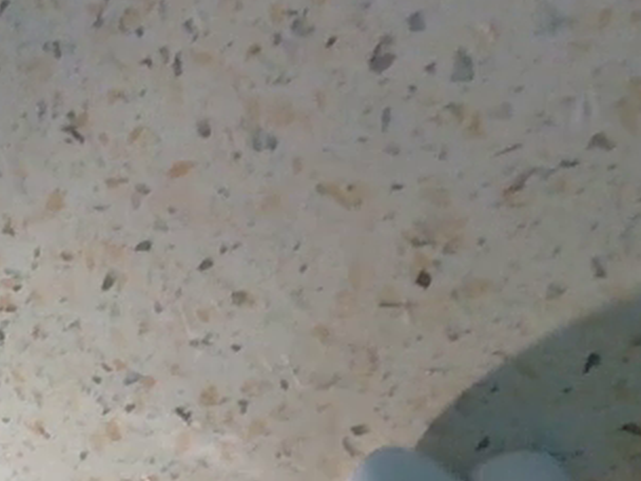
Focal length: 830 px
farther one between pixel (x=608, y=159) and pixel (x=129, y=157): pixel (x=129, y=157)
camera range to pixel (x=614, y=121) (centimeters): 9.4
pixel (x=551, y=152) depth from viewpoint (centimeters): 9.6
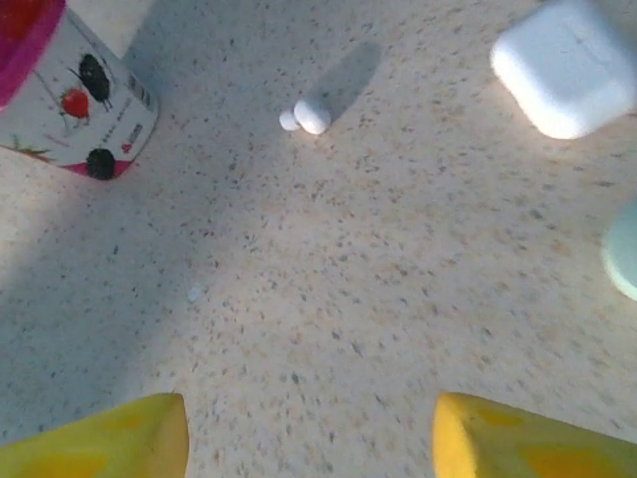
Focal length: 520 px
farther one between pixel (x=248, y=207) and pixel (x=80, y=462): pixel (x=248, y=207)
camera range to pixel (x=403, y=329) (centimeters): 22.1
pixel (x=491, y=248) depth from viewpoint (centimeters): 21.6
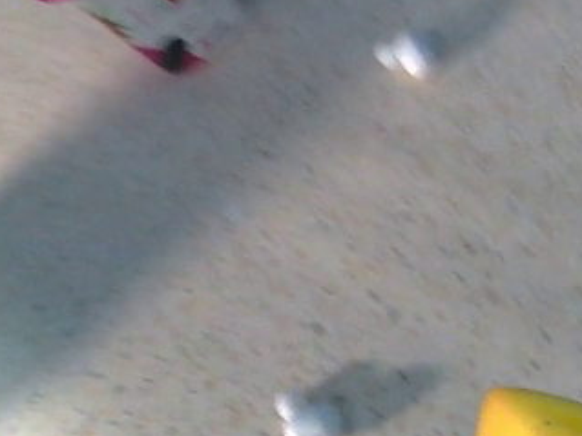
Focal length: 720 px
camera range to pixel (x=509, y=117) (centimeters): 29.8
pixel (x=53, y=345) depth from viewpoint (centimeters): 34.8
